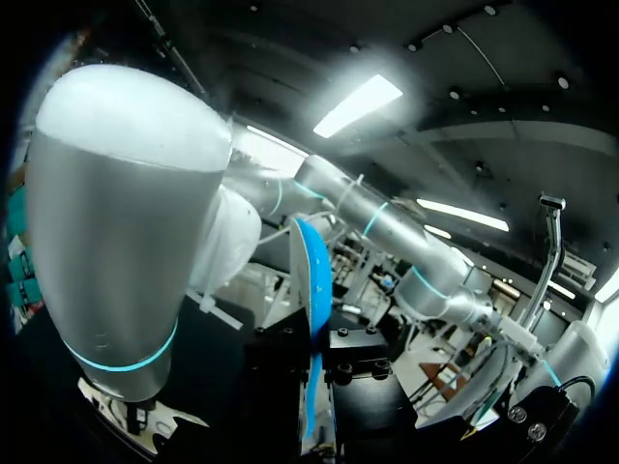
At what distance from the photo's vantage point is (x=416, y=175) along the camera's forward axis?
4436mm

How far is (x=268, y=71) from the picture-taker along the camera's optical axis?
8.765 ft

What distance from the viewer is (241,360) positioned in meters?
0.513

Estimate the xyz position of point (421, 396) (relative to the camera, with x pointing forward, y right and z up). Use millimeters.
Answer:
(963, 743, -1114)

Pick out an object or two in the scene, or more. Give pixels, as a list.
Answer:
- insole [314, 290]

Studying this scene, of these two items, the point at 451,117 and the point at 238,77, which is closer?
the point at 451,117

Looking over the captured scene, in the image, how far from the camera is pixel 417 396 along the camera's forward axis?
95.4 cm

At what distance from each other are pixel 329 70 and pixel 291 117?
8.387 feet

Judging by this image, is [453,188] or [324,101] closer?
[324,101]

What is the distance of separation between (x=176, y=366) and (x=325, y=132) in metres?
3.440

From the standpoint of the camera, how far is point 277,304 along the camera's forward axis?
1.389 m

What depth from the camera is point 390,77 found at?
1.869 m

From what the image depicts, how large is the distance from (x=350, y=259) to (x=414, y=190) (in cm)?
318.4

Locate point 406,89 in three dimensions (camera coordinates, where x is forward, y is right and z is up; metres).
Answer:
(1.943, 1.190, 1.938)

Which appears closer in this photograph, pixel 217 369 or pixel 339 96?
pixel 217 369

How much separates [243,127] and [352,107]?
4.074 metres

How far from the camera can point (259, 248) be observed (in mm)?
1566

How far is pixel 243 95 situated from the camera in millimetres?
3993
